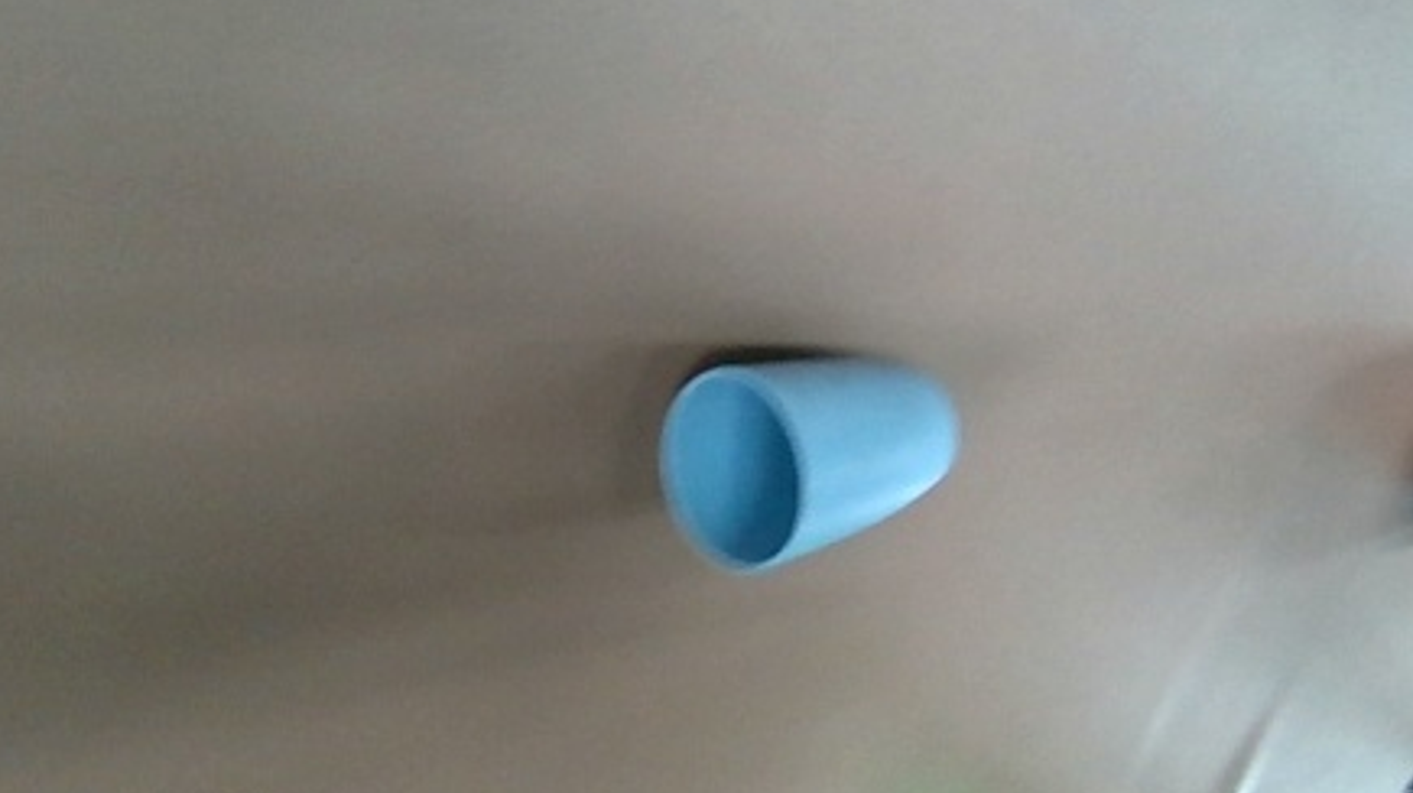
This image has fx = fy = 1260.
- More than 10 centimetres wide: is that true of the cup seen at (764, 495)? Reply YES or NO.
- NO
